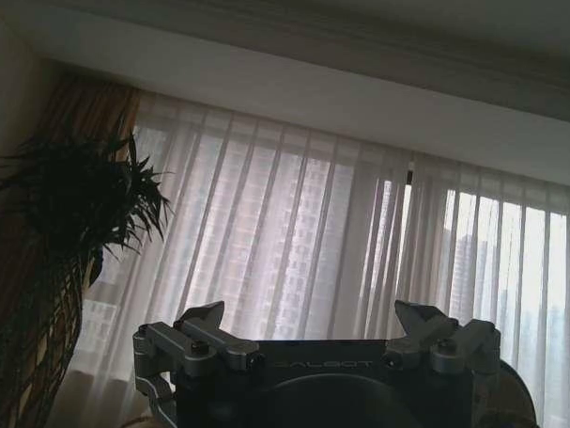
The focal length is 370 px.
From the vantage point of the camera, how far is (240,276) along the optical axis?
2379 millimetres

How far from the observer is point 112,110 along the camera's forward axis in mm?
2452

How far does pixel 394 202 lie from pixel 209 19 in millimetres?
1616

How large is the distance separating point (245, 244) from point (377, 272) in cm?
89.9

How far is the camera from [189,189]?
2.513 m

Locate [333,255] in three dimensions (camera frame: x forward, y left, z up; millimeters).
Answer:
(2451, -324, -276)

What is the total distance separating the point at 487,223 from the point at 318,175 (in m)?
1.257

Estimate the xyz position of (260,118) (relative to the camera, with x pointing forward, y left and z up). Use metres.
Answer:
(2.660, 0.175, 0.683)

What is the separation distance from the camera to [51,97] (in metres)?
2.429

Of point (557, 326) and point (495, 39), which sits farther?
point (557, 326)

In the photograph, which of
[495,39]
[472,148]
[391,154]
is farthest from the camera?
[391,154]

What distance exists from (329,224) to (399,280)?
1.978ft

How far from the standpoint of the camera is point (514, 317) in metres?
2.434

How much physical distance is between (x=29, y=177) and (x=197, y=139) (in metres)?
1.157

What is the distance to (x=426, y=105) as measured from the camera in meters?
1.923

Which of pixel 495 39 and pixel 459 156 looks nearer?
pixel 495 39

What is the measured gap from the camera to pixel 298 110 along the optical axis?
7.581 ft

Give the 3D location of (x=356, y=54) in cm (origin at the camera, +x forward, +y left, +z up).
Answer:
(179.6, -34.5, 77.3)

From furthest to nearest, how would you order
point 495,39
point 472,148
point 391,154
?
1. point 391,154
2. point 472,148
3. point 495,39

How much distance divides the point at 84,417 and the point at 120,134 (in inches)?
67.36

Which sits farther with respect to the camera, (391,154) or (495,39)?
(391,154)

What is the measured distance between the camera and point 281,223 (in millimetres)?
2480

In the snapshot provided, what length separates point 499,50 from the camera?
1786 millimetres
